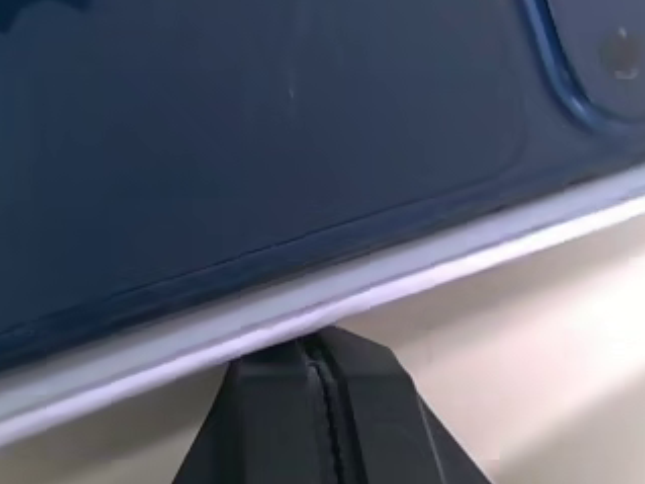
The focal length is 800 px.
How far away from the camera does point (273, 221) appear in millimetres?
83

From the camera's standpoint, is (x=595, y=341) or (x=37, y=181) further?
(x=595, y=341)

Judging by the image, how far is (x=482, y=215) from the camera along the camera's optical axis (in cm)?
9.9

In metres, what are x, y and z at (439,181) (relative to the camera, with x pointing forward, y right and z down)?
(0.095, 0.013, -0.007)

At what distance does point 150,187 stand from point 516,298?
7.1cm

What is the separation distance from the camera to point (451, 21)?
98mm

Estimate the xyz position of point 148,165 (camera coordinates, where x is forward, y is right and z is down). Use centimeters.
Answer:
(7.7, -1.7, -0.7)

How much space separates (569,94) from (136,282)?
0.205ft

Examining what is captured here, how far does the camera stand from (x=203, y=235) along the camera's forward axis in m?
0.079

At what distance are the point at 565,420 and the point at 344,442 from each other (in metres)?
0.073

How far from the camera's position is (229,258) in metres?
0.081

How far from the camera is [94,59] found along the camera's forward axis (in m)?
0.076

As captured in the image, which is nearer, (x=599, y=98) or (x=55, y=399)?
(x=55, y=399)

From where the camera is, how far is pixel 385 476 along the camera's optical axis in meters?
0.066

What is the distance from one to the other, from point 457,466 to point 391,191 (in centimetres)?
3.2

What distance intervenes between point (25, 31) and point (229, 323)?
3.5 centimetres

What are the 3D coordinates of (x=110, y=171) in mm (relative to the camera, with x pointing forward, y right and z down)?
(76, -20, -7)

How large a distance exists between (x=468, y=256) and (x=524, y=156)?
0.014 meters

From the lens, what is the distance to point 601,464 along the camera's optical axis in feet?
0.441

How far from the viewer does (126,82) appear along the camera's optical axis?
0.078 metres

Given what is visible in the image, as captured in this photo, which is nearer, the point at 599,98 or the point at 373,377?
the point at 373,377
